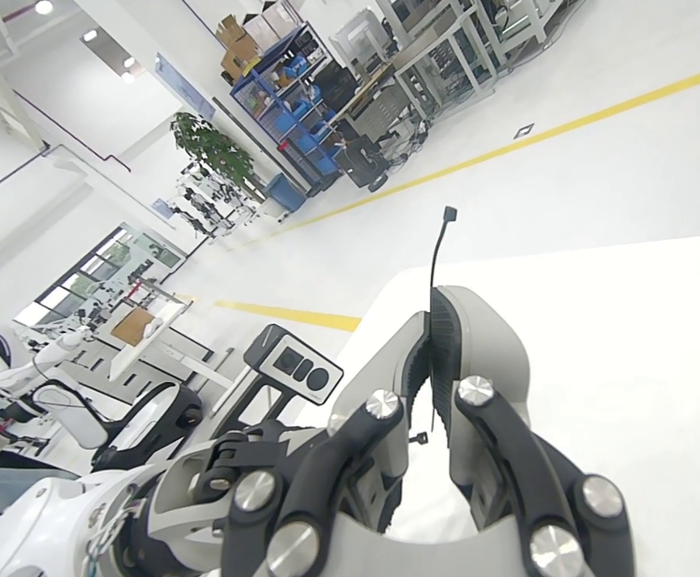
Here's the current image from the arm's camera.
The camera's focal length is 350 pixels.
Prompt: Distance of pixel (681, 273) from the lens, in m?
Response: Approximately 0.25 m

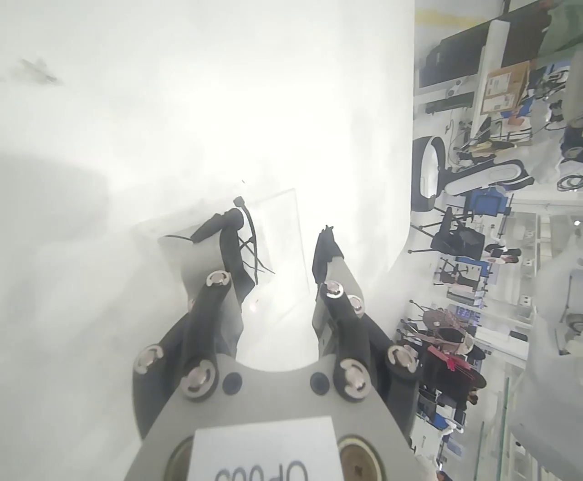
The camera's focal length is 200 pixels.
Prompt: Distance of pixel (456, 332) from the lens, in m?
Response: Approximately 3.08 m

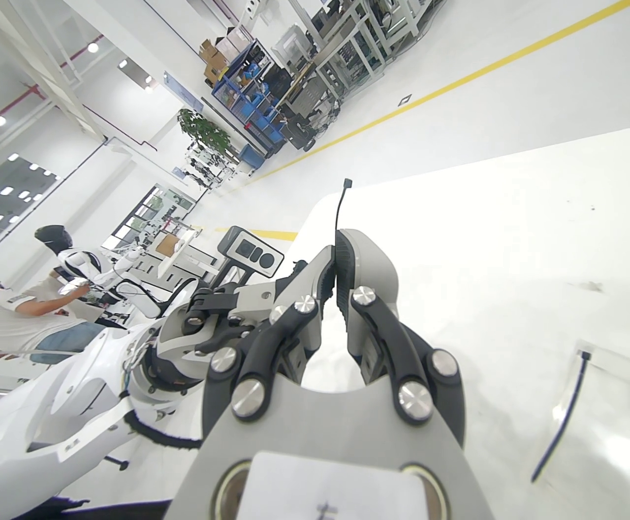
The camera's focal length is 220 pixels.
Prompt: Distance of the leafy plant @ (204, 130) from the lens, in m?
Response: Approximately 4.69 m

